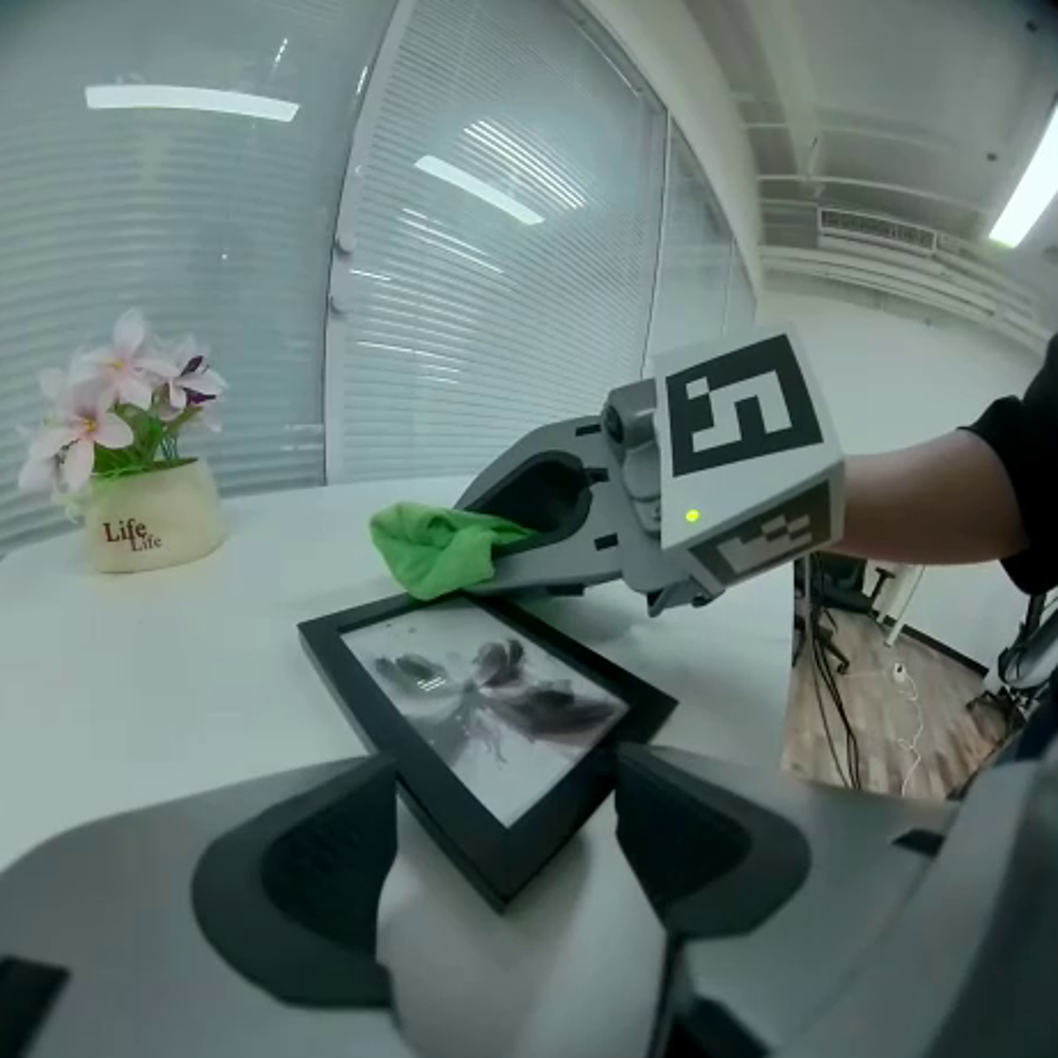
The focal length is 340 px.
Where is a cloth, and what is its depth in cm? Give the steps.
Pixel: (430, 547)
Edges: (444, 595), (455, 511)
Apparent span = √((455 − 444)² + (595 − 511)²) = 85 px
Physical span ≈ 4.6 cm
Depth = focal length × physical span ÷ apparent span = 340 × 4.6 ÷ 85 = 18.4 cm
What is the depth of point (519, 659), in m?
0.165
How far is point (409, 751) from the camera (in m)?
0.107
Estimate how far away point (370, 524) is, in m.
0.178
